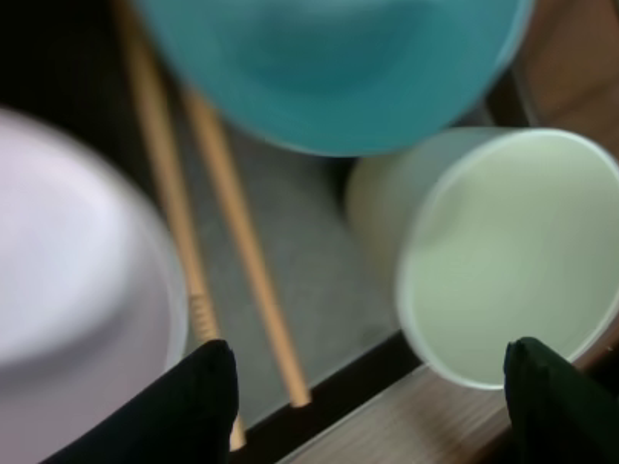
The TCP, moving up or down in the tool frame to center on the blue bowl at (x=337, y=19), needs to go 2 inches up.
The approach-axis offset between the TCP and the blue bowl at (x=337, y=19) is 5 inches.
